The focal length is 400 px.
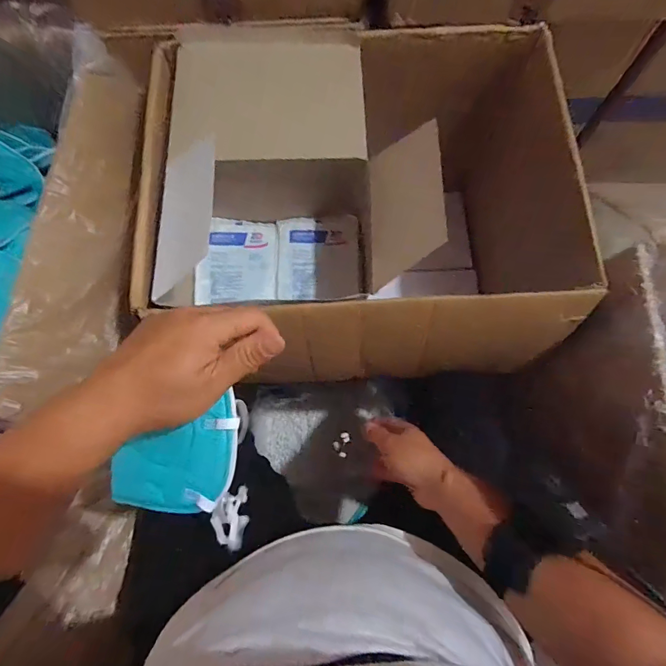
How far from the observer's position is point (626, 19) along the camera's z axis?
1.828ft

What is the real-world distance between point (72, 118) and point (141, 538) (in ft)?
1.839

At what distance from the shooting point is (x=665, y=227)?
473 millimetres

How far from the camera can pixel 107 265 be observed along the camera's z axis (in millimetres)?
553

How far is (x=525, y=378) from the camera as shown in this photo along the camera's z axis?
56.9 cm

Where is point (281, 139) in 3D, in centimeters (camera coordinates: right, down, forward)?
(-7.2, -26.8, 55.1)

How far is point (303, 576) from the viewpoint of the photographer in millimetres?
313

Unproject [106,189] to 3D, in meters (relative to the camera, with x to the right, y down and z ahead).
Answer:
(-0.326, -0.206, 0.574)

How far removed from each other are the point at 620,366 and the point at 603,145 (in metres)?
0.557

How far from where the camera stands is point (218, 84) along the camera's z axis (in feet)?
1.786

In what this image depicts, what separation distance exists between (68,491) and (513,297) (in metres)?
0.453

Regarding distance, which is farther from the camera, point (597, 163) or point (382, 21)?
point (597, 163)

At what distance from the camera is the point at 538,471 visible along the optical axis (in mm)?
535

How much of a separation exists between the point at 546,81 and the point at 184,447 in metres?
0.700

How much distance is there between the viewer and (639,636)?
0.239 meters

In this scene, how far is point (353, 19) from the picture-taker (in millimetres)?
570

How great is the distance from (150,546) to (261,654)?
31.8 cm

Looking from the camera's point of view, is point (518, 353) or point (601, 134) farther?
point (601, 134)

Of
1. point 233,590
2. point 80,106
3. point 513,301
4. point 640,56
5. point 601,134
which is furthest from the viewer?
point 601,134

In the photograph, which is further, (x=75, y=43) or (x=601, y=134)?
(x=601, y=134)

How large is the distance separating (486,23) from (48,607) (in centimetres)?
91.7

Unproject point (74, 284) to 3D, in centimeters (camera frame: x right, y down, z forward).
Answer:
(-33.4, -6.2, 51.4)

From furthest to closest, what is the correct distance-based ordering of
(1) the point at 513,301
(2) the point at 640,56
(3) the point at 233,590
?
(2) the point at 640,56 > (1) the point at 513,301 > (3) the point at 233,590
